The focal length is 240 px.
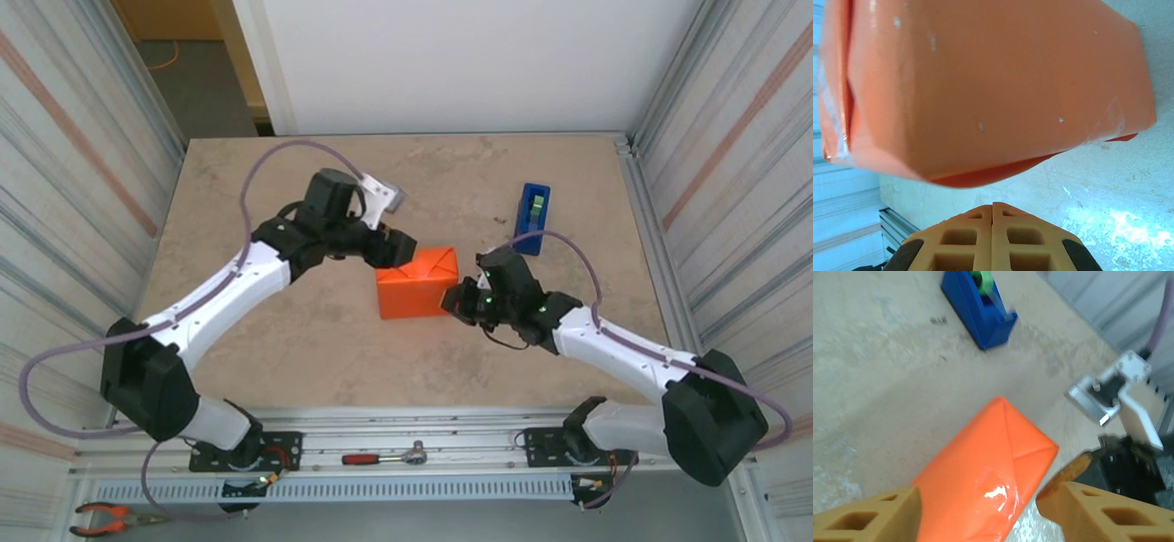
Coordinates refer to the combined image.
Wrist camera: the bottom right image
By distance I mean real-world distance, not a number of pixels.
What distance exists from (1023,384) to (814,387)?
303 mm

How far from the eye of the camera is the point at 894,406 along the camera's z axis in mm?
311

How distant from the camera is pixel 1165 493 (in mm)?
155

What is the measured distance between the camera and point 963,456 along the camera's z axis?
16.7 cm

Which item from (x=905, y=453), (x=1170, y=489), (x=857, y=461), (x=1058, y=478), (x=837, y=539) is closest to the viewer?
(x=837, y=539)

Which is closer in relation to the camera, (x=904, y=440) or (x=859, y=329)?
(x=904, y=440)

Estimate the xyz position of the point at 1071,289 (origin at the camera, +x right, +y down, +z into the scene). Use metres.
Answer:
(0.207, -0.309, 0.631)

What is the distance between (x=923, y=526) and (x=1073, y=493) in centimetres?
9.7

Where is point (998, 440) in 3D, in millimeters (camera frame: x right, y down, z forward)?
(4, 26, 179)

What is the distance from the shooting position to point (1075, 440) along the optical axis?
41.0 cm

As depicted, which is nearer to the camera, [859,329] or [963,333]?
[859,329]

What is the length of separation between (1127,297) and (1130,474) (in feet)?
1.76

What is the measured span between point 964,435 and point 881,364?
21.5cm

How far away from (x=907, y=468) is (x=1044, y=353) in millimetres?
326

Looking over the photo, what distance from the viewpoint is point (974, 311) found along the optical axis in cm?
37.9

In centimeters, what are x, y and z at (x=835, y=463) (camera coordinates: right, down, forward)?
(-17.8, 6.4, 25.9)

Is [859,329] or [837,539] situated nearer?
[837,539]

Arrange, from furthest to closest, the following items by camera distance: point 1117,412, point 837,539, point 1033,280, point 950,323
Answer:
1. point 1033,280
2. point 950,323
3. point 1117,412
4. point 837,539

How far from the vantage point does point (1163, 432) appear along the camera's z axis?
50.7cm

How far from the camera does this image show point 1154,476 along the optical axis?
6.42 inches

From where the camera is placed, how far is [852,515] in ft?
0.23

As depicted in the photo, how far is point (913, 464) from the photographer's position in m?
0.29

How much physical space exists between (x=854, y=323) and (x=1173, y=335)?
25.87 inches
